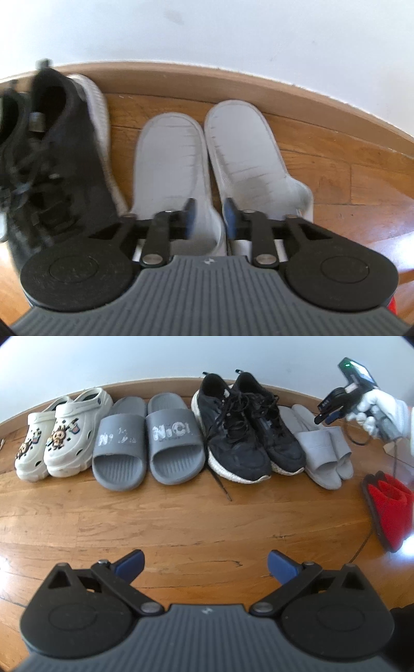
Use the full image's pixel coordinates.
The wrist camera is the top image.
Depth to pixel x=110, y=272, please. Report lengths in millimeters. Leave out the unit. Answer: 49
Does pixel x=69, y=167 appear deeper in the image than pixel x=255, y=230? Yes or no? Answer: yes
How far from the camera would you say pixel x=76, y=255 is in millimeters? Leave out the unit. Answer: 52
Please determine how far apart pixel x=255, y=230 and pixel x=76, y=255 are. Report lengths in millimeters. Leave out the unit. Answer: 74
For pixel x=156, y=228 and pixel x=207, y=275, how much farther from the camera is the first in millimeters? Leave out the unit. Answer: 28
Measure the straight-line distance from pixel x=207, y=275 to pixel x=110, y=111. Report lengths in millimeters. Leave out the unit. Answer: 246
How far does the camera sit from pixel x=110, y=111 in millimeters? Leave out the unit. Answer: 229
